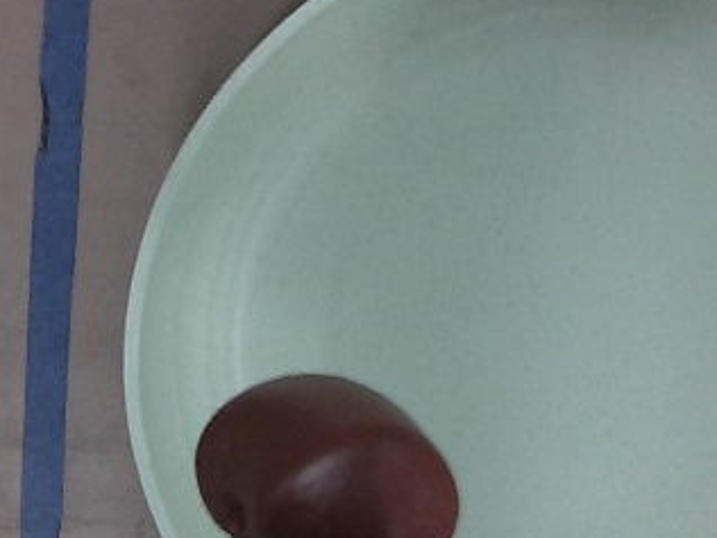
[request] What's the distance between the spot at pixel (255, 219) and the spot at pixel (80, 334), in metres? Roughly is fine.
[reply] That's roughly 0.05 meters.
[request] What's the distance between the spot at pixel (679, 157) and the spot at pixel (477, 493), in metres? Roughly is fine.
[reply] That's roughly 0.09 meters.
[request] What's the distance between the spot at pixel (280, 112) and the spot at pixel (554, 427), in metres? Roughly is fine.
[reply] That's roughly 0.10 meters.
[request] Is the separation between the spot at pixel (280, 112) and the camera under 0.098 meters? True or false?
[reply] False.
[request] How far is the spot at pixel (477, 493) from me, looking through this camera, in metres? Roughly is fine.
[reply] It's roughly 0.26 meters from the lens.
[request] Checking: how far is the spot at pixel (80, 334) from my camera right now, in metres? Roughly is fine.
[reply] It's about 0.24 meters away.
